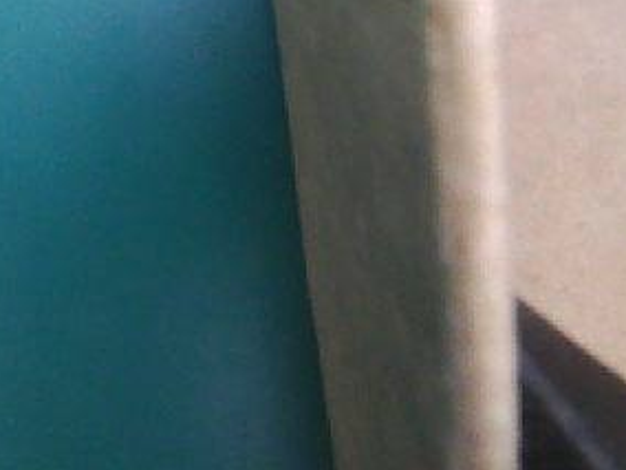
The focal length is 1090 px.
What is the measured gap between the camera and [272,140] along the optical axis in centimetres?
19.7

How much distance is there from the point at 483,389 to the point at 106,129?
11.9 cm

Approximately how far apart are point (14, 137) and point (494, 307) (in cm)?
12.7

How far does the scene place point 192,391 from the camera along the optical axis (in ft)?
0.674

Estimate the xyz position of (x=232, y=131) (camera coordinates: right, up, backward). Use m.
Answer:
(-0.014, 0.018, -0.196)

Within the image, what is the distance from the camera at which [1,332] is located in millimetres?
199

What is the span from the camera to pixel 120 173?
19.5 cm

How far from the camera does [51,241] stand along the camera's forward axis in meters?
0.197

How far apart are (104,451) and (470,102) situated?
0.475ft

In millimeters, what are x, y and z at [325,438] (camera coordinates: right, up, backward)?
(2, -36, -210)

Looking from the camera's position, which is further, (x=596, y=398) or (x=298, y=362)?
(x=298, y=362)

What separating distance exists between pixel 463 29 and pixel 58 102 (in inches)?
5.01

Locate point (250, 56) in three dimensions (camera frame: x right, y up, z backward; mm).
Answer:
(-11, 32, -193)

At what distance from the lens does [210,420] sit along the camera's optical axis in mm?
207

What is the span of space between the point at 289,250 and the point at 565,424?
0.114m

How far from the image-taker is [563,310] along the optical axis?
0.177 m

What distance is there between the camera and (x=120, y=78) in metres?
0.191

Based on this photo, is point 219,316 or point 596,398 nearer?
point 596,398

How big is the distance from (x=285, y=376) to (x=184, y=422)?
0.067 feet

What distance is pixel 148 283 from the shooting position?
0.200 m
